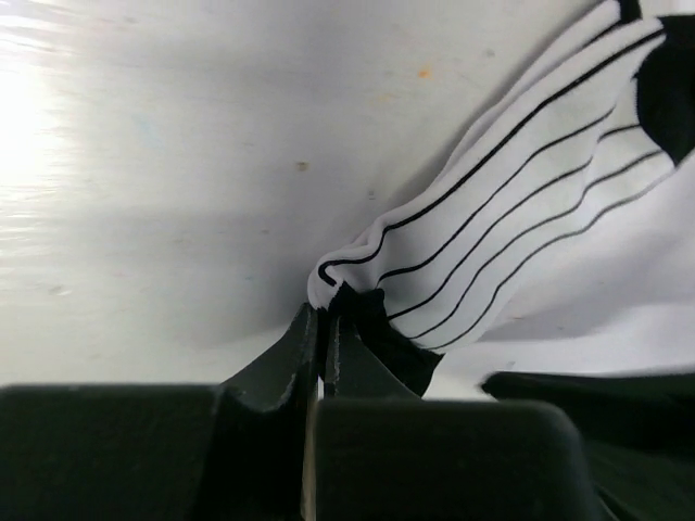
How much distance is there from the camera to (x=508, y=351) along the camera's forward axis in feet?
0.741

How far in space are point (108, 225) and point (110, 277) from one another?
17 mm

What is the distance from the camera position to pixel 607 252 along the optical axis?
0.683 feet

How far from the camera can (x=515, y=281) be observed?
177mm

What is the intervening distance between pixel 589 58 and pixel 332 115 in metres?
0.084

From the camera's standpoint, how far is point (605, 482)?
14.7cm

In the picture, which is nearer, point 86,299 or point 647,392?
point 86,299

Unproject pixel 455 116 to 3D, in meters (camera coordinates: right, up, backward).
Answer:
(0.034, 0.046, -0.133)

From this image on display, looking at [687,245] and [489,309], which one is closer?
[489,309]

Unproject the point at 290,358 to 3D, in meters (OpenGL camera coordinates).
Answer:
(-0.012, -0.021, -0.094)

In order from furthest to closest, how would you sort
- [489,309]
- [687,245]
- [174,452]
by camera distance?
[687,245] > [489,309] > [174,452]

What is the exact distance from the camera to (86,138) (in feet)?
0.325

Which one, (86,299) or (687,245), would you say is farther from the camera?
(687,245)

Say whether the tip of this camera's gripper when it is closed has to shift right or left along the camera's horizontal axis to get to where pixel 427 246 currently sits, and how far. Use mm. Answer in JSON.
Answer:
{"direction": "right", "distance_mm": 35}

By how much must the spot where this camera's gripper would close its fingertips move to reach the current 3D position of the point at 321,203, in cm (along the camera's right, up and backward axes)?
(-0.2, 3.6, 1.6)

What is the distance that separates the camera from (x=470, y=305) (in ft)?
0.574

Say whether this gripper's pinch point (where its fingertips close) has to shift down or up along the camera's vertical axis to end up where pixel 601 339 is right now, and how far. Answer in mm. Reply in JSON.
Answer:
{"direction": "down", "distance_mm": 29}

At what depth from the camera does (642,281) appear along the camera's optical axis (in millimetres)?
237

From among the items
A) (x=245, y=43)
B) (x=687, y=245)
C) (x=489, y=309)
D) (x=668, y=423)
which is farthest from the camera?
(x=687, y=245)

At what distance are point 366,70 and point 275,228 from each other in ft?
0.173

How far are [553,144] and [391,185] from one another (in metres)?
0.058

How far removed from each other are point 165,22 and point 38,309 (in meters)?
0.085

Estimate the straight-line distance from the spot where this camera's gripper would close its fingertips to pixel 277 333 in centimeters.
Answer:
2.2

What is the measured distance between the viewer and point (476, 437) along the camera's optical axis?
0.102ft

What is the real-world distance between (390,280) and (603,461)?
9.8cm

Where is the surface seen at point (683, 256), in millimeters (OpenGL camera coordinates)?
(192, 4, -238)

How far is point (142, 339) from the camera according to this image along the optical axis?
13.7 cm
